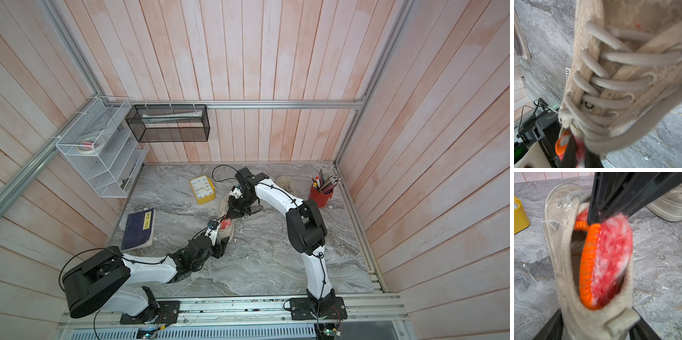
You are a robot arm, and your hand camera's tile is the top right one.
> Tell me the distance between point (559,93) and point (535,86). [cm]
Estimated: 21.1 centimetres.
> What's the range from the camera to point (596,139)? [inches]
Approximately 2.5 inches.
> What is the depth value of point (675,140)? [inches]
Somewhere near 6.5 inches.
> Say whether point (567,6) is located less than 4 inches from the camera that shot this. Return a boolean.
false
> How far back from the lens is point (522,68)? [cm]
Roughly 44.0 centimetres from the viewpoint.
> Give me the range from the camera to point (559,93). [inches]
It's about 12.6 inches away.
